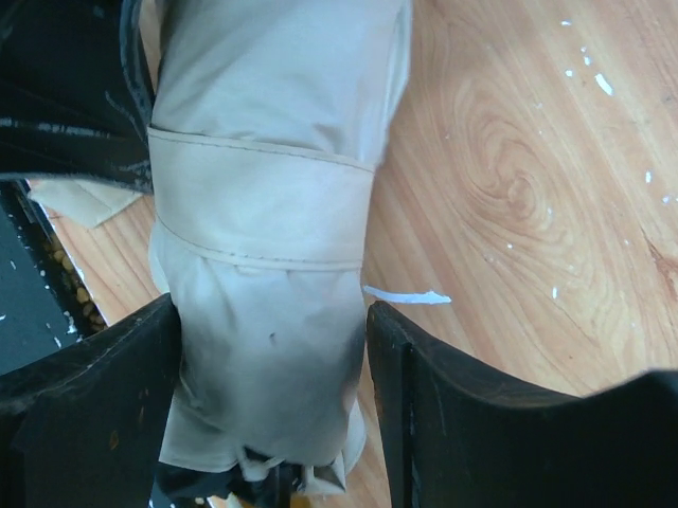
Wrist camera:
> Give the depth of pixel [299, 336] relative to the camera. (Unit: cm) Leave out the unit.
11.9
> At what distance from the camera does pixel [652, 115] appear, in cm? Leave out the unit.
17.9
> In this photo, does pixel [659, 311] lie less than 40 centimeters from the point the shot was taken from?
yes
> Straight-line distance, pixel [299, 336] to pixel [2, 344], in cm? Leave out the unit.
13.8
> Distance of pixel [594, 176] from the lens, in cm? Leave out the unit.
18.0
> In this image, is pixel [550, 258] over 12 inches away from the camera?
no
